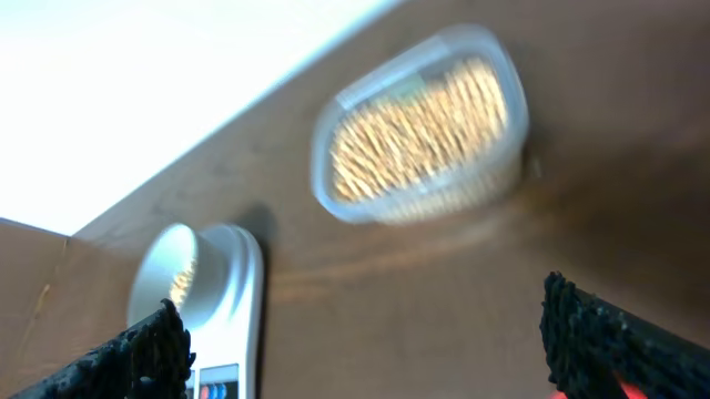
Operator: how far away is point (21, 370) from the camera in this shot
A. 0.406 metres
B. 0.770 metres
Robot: B
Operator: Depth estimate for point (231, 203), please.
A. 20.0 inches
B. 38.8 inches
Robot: A
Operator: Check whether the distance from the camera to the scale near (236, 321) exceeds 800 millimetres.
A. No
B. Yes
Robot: A
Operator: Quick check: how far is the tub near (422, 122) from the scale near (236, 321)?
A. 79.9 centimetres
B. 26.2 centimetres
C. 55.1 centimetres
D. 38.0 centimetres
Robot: B
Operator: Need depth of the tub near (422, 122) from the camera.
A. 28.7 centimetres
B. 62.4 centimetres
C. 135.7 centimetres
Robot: A
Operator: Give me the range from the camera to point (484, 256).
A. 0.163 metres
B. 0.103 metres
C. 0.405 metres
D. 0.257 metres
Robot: D
